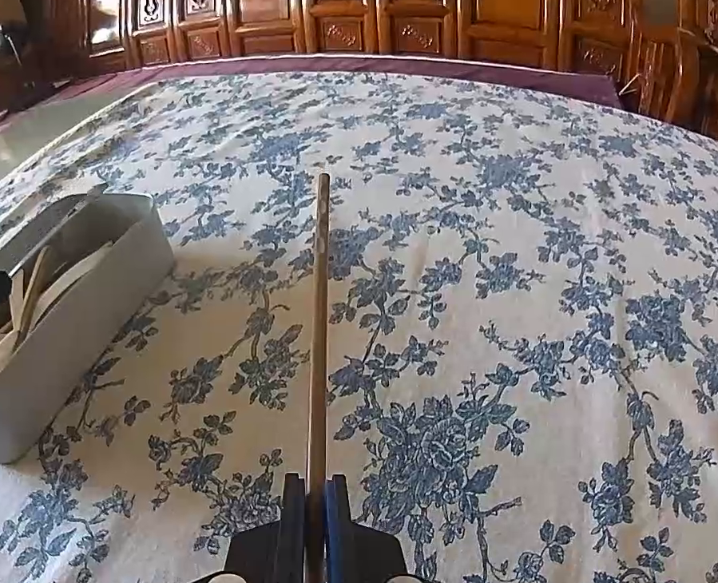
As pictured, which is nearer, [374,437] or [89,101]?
[374,437]

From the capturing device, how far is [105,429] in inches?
9.55

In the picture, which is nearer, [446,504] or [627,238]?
[446,504]

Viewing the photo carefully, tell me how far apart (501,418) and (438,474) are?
0.153 feet

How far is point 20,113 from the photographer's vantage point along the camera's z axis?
1.37m

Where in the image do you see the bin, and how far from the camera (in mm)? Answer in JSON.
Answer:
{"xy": [94, 343], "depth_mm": 279}

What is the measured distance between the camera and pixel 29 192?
0.52 metres

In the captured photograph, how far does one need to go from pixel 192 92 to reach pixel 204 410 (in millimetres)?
666

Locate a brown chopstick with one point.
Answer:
[319,310]

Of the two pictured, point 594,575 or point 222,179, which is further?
point 222,179

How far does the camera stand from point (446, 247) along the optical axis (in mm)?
351

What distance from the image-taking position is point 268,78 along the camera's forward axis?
734 mm

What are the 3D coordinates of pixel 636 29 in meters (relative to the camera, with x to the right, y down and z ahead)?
(0.690, -0.675, 0.956)

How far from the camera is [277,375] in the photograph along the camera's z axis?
267mm

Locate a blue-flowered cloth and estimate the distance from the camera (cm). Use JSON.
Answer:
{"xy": [557, 351], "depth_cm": 27.1}

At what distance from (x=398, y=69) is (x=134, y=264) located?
1.00 m

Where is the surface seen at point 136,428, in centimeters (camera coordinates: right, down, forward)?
(-12.2, 7.3, 24.3)

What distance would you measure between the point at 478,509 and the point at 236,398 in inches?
5.47

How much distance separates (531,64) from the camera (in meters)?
1.15

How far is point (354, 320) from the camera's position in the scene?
11.72 inches
